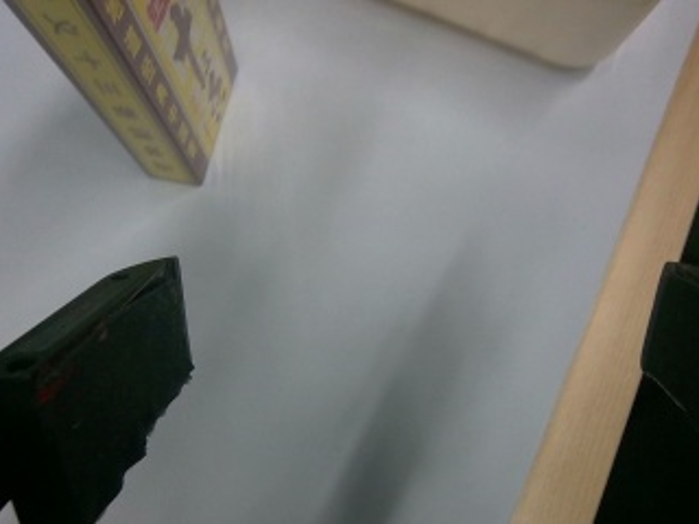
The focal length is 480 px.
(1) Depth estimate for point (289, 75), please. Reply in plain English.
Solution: It's 8.3 in away.
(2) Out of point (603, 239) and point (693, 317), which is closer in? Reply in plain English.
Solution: Looks like point (693, 317).
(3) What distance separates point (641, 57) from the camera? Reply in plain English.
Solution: Looks like 8.4 in.
